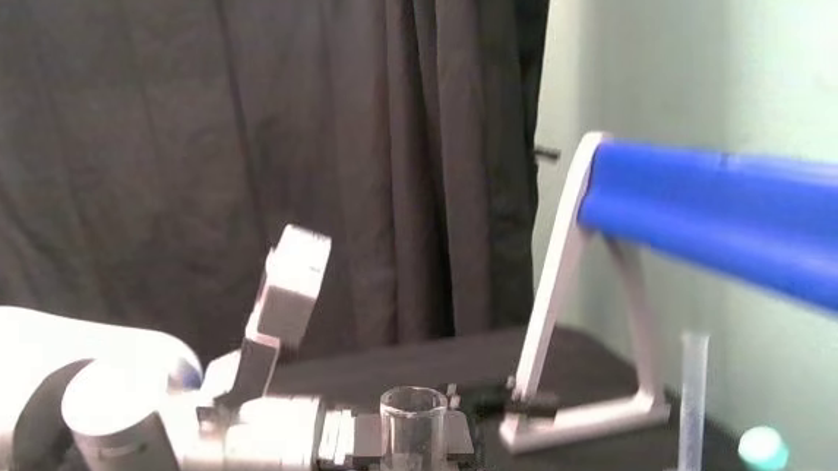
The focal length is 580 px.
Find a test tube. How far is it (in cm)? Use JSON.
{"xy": [414, 467], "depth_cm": 14.6}
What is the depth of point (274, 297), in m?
0.258
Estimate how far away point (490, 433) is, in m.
0.546
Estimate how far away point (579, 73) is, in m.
1.153
